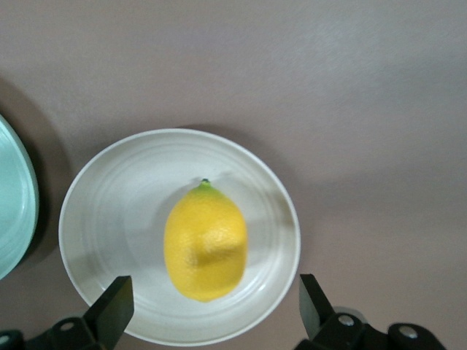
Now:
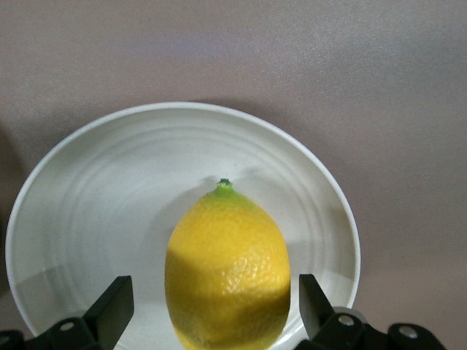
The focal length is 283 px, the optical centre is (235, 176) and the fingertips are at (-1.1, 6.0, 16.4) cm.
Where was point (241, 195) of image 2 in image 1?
[215, 190]
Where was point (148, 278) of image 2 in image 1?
[153, 249]
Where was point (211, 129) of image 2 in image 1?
[198, 145]
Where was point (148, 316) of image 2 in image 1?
[153, 279]
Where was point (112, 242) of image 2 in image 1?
[128, 222]
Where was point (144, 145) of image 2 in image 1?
[152, 155]
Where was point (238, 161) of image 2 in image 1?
[217, 167]
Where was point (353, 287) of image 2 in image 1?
[295, 255]
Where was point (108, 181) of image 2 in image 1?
[127, 179]
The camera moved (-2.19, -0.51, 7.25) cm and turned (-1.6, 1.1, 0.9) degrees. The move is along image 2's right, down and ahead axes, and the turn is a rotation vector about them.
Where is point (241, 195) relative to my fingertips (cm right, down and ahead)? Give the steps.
Same point in image 1: (215, 190)
Lens distortion: small
Corrected for the turn = (215, 190) rotated by (1.6, -1.1, -0.9) degrees = (210, 182)
Shift in x = 210 - 241 = -31 px
Pixels from centre = 210 - 235 = -25 px
Depth = (focal length * move right - pixels from centre * move ahead) / shift = (283 * (-2.19) - (-25) * 7.25) / (-31) = (-619.77 - (-181.25)) / (-31) = -438.52 / (-31) = 14.1 cm
Right of the camera = (x - centre x) * depth / focal length = (241 - 235) * 14.1 / 283 = 0.3 cm
Down from the camera = (y - centre y) * depth / focal length = (195 - 176) * 14.1 / 283 = 0.9 cm
From the fingertips = (right, down, depth) - fingertips = (0.3, 0.9, 14.1) - (-1.1, 6.0, 16.4) = (1.4, -5.1, -2.3) cm
Would closing now pinch that exact spot? no
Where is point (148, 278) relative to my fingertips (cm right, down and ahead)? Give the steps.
Same point in image 1: (153, 249)
Lens distortion: small
Corrected for the turn = (153, 249) rotated by (1.6, -1.1, -0.9) degrees = (149, 242)
Shift in y = 242 - 278 = -36 px
Pixels from centre = 242 - 176 = 66 px
Depth = (focal length * move down - pixels from centre * move ahead) / shift = (283 * (-0.51) - 66 * 7.25) / (-36) = (-144.33 - 478.5) / (-36) = -622.83 / (-36) = 17.3 cm
Right of the camera = (x - centre x) * depth / focal length = (148 - 235) * 17.3 / 283 = -5.3 cm
Down from the camera = (y - centre y) * depth / focal length = (278 - 176) * 17.3 / 283 = 6.2 cm
From the fingertips = (right, down, depth) - fingertips = (-5.3, 6.2, 17.3) - (-1.1, 6.0, 16.4) = (-4.2, 0.2, 0.9) cm
Would closing now pinch that exact spot? maybe
